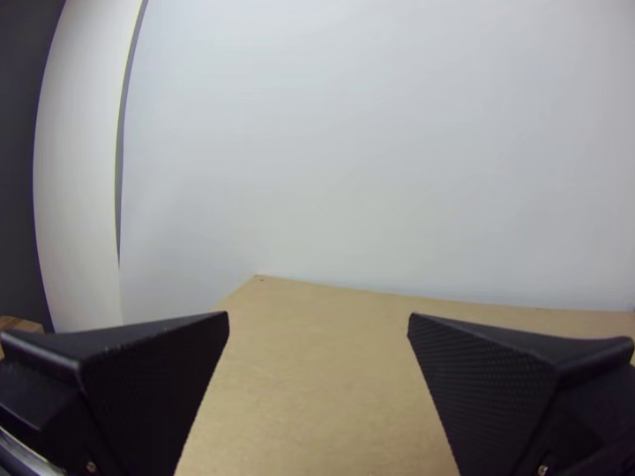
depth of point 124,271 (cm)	69.0
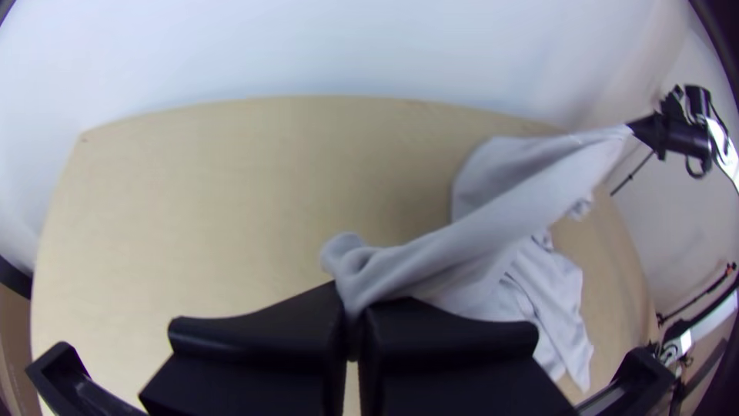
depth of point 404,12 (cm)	31.1
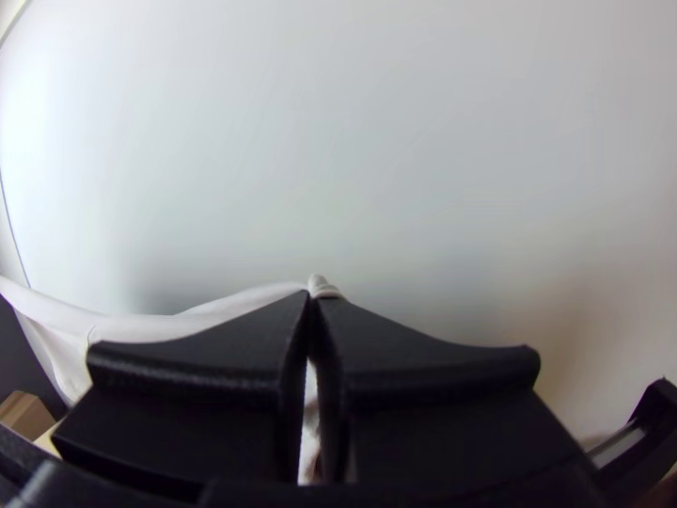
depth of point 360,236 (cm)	30.9
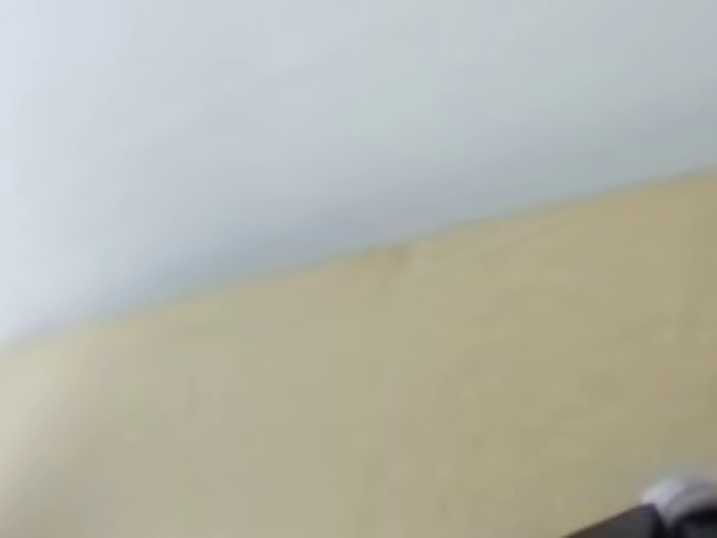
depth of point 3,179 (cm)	57.2
